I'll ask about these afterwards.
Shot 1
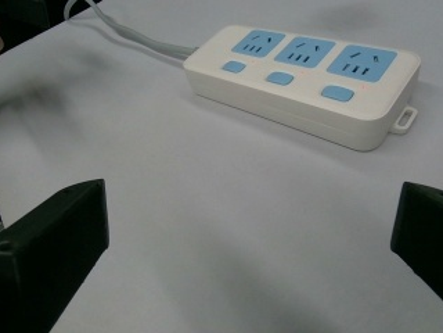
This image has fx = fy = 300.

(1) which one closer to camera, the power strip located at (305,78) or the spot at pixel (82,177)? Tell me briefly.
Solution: The power strip located at (305,78), I think.
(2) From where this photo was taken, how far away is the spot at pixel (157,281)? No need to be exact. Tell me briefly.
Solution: The spot at pixel (157,281) sits about 0.17 meters away.
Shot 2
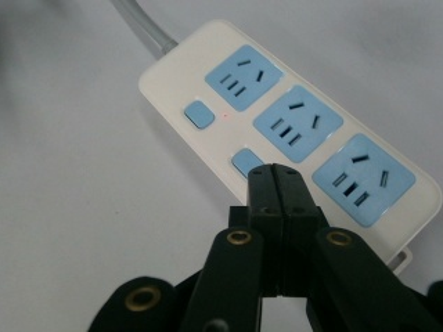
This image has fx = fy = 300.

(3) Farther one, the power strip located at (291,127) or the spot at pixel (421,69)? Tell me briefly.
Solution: The more distant is the spot at pixel (421,69).
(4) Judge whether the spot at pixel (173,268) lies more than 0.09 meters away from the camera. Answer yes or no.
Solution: yes
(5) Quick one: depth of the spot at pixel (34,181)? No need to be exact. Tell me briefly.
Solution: Close to 0.21 meters.
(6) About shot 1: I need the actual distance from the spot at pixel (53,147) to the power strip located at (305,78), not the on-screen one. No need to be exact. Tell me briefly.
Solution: They're about 0.23 meters apart.
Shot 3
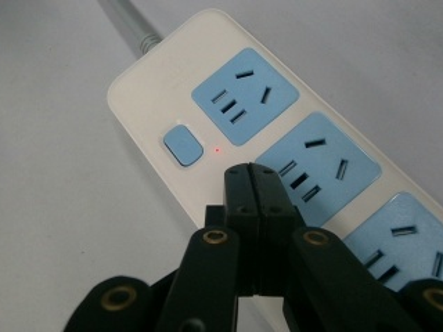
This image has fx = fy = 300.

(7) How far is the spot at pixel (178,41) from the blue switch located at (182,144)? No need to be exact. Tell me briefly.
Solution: My estimate is 0.05 meters.
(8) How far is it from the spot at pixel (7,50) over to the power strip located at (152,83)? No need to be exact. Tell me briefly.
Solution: Around 0.14 meters.
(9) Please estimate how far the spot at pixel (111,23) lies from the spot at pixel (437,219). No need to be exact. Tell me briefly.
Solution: The distance is about 0.20 meters.
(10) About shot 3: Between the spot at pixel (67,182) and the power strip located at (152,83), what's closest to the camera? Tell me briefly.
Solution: The power strip located at (152,83) is in front.
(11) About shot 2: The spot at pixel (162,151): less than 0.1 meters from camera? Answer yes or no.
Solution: no
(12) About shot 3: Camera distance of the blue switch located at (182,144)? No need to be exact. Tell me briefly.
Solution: 0.13 meters.
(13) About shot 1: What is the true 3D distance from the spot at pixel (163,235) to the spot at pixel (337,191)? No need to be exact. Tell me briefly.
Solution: I'd say 0.11 meters.
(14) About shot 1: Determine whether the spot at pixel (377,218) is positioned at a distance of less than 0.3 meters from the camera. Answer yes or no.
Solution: yes
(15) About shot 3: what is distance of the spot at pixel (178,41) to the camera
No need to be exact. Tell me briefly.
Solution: Depth: 0.14 meters.
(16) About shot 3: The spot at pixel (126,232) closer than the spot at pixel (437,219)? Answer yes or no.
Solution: no
